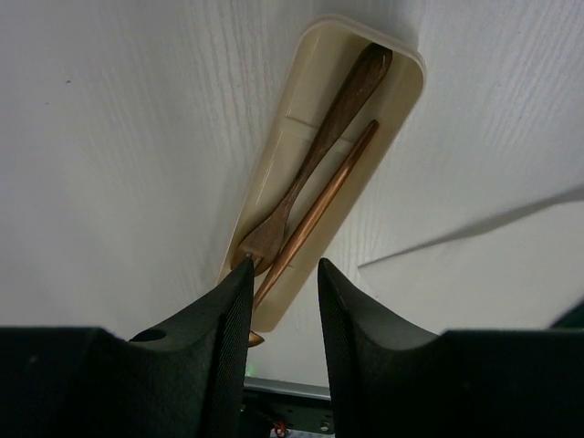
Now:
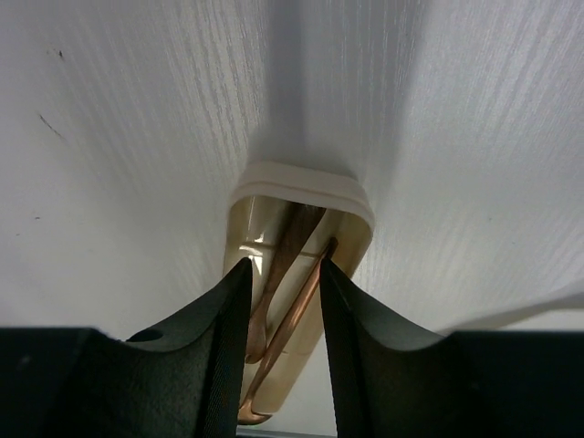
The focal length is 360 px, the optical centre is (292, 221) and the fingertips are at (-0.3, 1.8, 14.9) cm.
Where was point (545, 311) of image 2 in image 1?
[552, 206]
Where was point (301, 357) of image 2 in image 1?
[304, 273]
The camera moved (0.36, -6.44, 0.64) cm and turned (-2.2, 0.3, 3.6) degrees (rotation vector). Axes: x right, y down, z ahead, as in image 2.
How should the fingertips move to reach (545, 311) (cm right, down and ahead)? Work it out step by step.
Match in image 1: (552, 206)
Lens distortion: small
Without the rotation = (552, 206) rotated by (2.2, -0.3, -3.6) degrees = (548, 176)
Shift in y = 176 - 311 = -135 px
Pixels from centre = 176 - 221 = -45 px
Depth = (focal length * move down - pixels from centre * move ahead) / shift = (360 * (-6.44) - (-45) * 0.64) / (-135) = (-2318.4 - (-28.8)) / (-135) = -2289.6 / (-135) = 17.0 cm
Right of the camera ≈ 12.1 cm
Down from the camera ≈ 4.3 cm
From the fingertips = (right, down, depth) - fingertips = (12.1, 4.3, 17.0) - (-0.3, 1.8, 14.9) = (12.4, 2.5, 2.1) cm
Is that point where the fingertips would close? no
